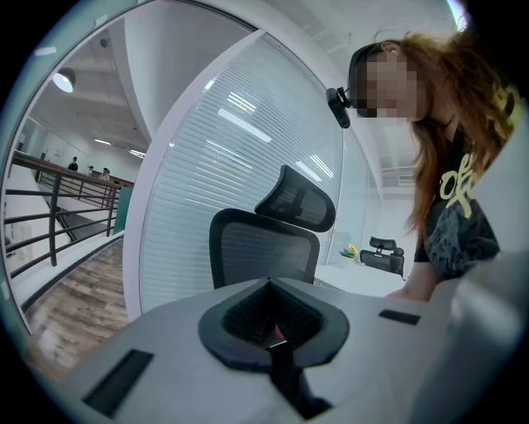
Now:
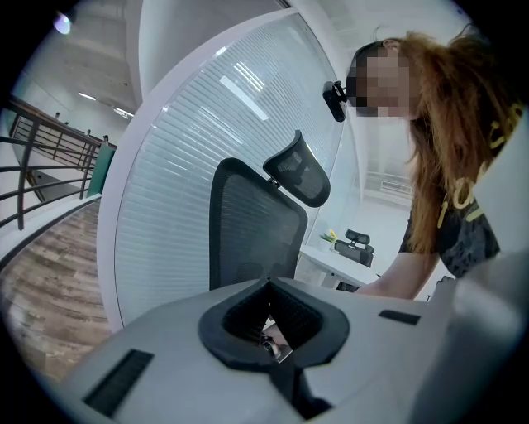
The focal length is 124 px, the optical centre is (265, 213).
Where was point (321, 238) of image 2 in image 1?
[341, 255]
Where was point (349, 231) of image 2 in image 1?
[372, 239]
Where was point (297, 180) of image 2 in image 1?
[297, 210]
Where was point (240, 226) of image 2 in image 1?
[246, 266]
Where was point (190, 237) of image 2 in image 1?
[204, 277]
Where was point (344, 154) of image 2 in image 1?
[351, 160]
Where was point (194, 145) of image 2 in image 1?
[194, 198]
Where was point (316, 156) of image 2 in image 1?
[321, 173]
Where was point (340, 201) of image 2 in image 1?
[358, 205]
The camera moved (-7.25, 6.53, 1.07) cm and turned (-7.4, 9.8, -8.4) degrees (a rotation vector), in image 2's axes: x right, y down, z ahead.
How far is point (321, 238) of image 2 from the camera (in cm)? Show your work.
In image 1: (341, 255)
Lens distortion: too large to triangulate
Depth by eye ≈ 98.8 cm
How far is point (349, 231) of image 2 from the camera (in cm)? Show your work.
In image 1: (372, 239)
Lens distortion: too large to triangulate
Depth by eye ≈ 148.9 cm
